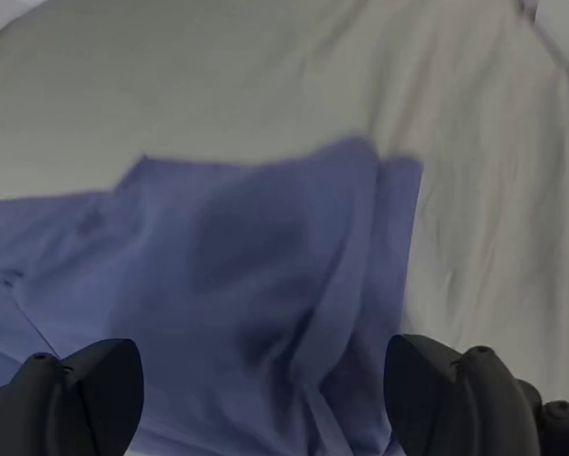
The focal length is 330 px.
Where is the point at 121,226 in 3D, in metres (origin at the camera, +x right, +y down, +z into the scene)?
(-0.108, 0.001, 0.201)

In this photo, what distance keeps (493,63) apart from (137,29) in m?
0.451

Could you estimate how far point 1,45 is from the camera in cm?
62.4

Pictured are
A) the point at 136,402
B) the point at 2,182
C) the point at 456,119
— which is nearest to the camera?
the point at 136,402

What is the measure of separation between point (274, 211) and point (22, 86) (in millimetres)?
501

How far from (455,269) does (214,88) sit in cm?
23.9

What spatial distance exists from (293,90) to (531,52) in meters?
0.261

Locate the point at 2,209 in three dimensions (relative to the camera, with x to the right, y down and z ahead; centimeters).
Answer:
(-26.7, -1.1, 23.4)

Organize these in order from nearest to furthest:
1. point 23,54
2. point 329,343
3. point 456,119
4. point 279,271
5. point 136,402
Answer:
1. point 136,402
2. point 329,343
3. point 279,271
4. point 456,119
5. point 23,54

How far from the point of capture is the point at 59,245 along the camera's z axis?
0.660 ft

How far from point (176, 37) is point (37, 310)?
33.3 centimetres

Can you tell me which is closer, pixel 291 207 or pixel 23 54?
pixel 291 207

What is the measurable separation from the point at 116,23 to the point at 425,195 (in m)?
0.523

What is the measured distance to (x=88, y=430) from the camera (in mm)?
66

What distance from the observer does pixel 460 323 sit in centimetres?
15.5

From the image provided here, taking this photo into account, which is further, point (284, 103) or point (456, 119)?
point (284, 103)

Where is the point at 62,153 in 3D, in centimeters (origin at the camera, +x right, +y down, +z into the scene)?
(-21.8, -7.0, 26.9)

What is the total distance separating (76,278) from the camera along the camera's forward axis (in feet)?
0.624

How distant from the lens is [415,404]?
0.089 m

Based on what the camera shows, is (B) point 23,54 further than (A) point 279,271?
Yes

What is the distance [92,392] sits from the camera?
74mm

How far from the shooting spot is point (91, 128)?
0.277 m

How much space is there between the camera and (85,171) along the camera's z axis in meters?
0.249
